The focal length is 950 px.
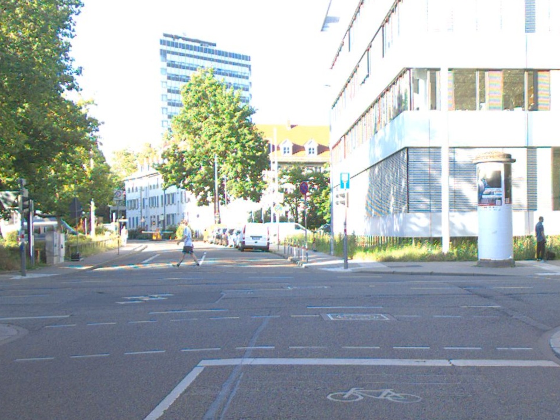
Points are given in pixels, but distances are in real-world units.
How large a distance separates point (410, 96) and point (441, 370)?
37.4 metres

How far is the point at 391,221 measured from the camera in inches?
2066

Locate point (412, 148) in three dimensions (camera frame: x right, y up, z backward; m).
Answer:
(6.57, 2.90, -46.73)

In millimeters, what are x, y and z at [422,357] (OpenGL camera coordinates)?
(1756, -1730, -11561)

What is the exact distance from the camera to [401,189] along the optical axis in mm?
49185

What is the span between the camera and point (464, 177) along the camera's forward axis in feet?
153

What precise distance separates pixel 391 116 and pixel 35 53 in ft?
75.6

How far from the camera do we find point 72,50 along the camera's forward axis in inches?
1590

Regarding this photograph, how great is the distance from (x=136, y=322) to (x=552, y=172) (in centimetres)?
4307

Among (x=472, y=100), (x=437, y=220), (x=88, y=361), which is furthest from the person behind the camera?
(x=472, y=100)

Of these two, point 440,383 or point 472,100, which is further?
point 472,100

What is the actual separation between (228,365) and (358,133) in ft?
201

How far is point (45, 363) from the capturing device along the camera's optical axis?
12205 mm

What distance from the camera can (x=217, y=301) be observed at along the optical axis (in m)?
20.5

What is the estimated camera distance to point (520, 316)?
54.2 ft

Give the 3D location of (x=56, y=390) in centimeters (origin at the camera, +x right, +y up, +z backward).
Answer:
(-226, -176, -996)

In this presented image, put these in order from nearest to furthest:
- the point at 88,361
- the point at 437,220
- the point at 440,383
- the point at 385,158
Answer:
the point at 440,383 → the point at 88,361 → the point at 437,220 → the point at 385,158

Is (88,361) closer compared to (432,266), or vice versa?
(88,361)

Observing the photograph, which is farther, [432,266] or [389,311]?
[432,266]

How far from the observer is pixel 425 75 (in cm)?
4770

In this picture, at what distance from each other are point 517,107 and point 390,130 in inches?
295

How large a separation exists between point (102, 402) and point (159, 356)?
3080mm

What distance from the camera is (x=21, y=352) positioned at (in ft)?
44.9
